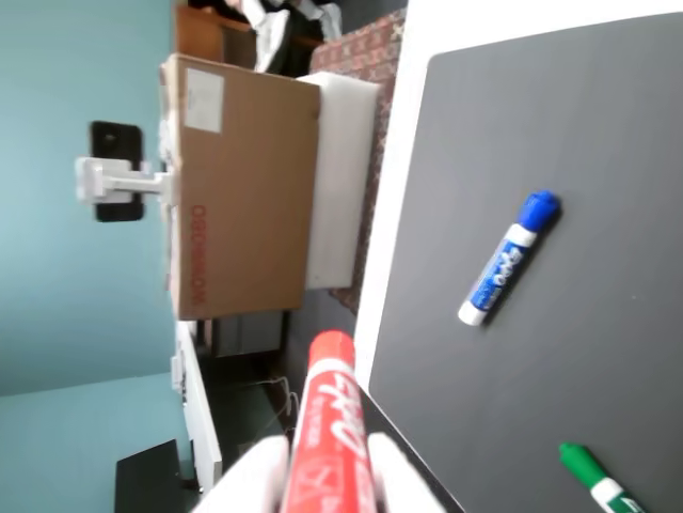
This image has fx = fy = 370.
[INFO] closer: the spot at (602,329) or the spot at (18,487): the spot at (602,329)
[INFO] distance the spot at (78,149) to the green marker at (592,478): 2.934 m
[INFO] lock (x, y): no lock visible
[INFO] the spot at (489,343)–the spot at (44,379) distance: 3.497 m
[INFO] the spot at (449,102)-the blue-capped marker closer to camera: the blue-capped marker
